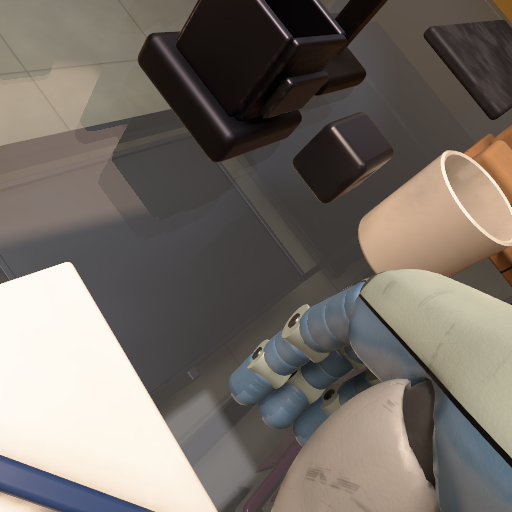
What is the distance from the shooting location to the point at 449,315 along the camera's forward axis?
0.082 meters

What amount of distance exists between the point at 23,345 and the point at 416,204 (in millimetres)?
272

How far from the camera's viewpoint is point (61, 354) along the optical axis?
217 mm

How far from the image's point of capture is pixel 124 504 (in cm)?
19.5

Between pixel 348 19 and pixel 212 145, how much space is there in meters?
0.230

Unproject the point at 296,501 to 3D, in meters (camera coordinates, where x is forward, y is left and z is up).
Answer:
(0.077, -0.006, -0.039)

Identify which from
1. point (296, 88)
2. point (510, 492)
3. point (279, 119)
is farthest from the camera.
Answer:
point (279, 119)

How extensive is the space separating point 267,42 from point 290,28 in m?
0.073

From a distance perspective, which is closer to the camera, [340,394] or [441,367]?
[441,367]

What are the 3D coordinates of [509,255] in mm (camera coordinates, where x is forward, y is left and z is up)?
(492, -256, 1)

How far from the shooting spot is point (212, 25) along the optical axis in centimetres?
31.2

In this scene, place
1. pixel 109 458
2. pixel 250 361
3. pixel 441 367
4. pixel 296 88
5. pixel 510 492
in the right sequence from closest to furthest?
1. pixel 510 492
2. pixel 441 367
3. pixel 250 361
4. pixel 109 458
5. pixel 296 88

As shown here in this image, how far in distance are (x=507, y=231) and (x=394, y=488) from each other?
35.1cm

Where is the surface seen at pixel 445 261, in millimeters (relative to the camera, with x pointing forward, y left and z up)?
(357, -139, -4)

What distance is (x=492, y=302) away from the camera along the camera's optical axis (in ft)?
0.283

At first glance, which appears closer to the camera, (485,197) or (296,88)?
(296,88)

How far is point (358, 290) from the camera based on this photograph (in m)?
0.125

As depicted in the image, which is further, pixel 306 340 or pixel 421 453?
pixel 306 340

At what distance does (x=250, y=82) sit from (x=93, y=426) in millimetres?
221

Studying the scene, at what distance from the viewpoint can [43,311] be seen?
0.727 ft

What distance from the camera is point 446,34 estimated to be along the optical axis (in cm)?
78.2

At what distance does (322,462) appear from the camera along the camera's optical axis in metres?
0.076

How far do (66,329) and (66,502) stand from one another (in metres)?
0.073
